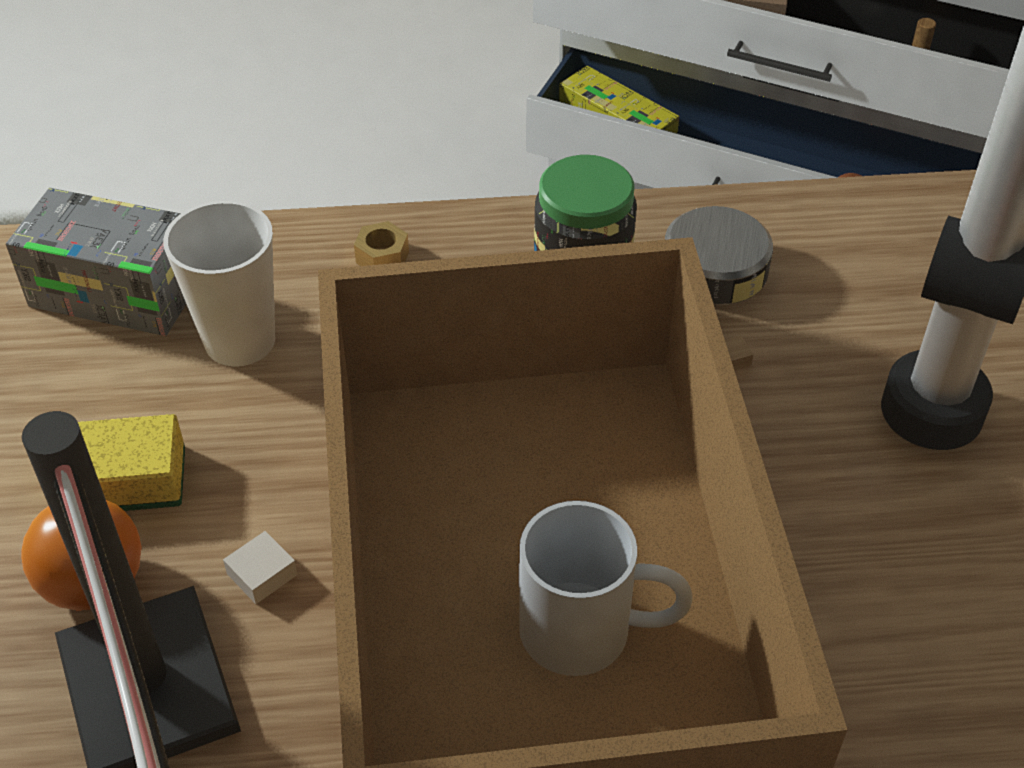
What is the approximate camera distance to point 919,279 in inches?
44.11

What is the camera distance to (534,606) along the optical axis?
0.84 m

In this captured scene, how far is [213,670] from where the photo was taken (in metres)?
0.87

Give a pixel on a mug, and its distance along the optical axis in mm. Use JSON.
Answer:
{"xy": [585, 564], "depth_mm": 903}

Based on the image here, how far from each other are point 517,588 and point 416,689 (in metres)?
0.10

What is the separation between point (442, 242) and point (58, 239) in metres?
0.30

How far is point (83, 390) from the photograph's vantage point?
1042mm

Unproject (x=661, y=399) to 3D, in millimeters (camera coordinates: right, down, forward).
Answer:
(110, 11, 1032)

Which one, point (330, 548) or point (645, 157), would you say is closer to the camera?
point (330, 548)

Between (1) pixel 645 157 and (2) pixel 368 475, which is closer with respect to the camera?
(2) pixel 368 475

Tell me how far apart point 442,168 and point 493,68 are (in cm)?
31.3

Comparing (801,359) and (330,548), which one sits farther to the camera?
(801,359)

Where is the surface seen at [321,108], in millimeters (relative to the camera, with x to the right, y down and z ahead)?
(-357, -516, 2627)

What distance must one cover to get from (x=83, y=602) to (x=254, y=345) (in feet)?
0.81

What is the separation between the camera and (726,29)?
2.04 metres

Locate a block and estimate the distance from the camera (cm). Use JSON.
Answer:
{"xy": [260, 567], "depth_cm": 91.7}

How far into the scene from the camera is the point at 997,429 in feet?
3.33

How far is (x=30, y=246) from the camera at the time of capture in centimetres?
104.7

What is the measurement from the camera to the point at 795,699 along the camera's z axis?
779 millimetres
